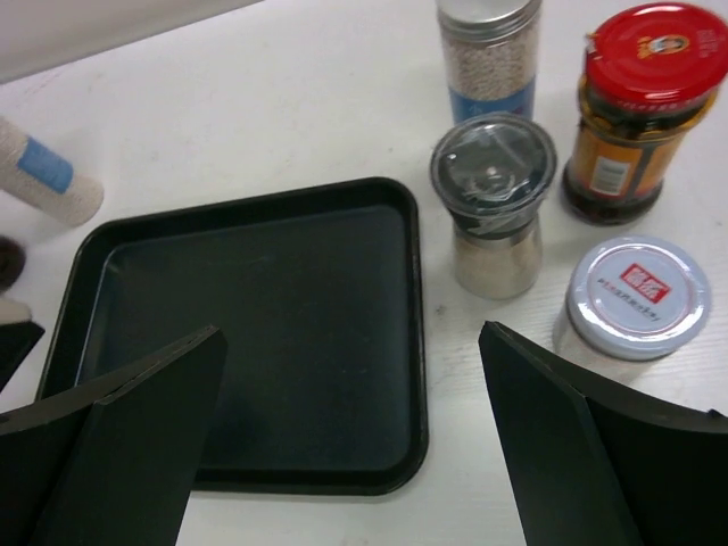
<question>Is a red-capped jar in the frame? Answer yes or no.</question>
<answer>Yes</answer>
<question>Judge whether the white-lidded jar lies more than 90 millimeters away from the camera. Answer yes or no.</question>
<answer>Yes</answer>
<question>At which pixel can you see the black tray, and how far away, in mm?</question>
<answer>[419, 341], 311 millimeters</answer>
